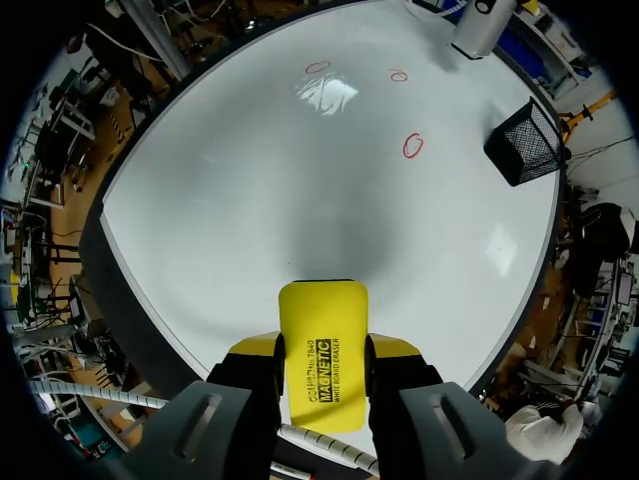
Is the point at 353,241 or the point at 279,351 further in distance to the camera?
the point at 353,241

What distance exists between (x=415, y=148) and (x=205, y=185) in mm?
231

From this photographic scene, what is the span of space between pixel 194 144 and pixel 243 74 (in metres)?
0.12

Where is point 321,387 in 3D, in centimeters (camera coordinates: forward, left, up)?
(9.2, 0.1, -7.5)

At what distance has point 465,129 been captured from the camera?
0.20m

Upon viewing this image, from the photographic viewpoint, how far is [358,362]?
0.10 m

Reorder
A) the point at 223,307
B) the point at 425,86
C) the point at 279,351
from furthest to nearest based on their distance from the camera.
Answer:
the point at 425,86 > the point at 223,307 > the point at 279,351

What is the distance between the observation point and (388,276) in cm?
18.8

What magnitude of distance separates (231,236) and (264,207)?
0.04 metres

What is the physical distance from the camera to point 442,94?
0.674 ft

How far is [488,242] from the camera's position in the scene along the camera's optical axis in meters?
0.19

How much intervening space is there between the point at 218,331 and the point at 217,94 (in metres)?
0.29

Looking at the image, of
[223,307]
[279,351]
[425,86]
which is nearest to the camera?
[279,351]

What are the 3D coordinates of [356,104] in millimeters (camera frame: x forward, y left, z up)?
(201, -37, 160)

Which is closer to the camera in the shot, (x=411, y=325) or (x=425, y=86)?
(x=411, y=325)

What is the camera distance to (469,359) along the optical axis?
18.2 cm

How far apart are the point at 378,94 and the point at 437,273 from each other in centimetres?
21.7

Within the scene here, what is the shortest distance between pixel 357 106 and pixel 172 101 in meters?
0.28

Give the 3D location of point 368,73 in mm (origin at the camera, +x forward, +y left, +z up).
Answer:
(206, -58, 225)

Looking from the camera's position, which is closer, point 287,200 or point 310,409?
point 310,409

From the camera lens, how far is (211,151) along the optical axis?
0.644ft

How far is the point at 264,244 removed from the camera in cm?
19.0

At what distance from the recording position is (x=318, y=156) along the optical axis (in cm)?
19.6
